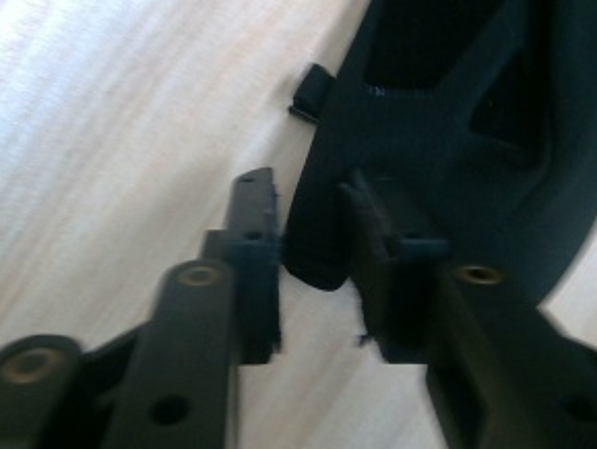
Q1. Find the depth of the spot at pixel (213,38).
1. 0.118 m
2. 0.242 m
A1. 1. 0.118 m

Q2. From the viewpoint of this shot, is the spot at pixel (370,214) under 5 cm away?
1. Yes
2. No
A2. 2. No

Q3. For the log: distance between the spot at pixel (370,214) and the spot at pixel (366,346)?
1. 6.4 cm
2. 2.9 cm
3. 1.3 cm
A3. 1. 6.4 cm

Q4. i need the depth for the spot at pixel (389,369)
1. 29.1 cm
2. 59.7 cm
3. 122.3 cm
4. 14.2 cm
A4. 4. 14.2 cm

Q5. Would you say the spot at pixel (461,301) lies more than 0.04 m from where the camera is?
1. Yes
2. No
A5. 1. Yes

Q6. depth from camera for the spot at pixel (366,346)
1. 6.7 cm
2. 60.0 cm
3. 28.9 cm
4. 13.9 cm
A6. 4. 13.9 cm

